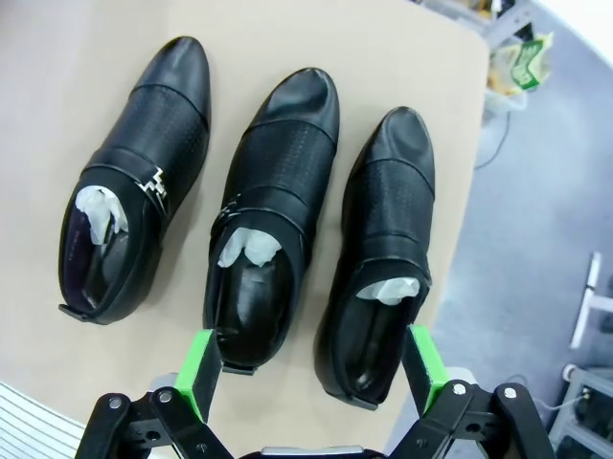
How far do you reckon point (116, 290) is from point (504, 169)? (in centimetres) 151.5 centimeters
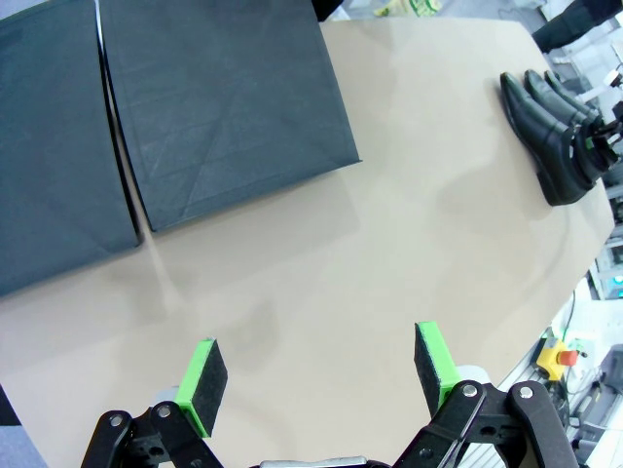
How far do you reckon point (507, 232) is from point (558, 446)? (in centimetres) 51.5 centimeters
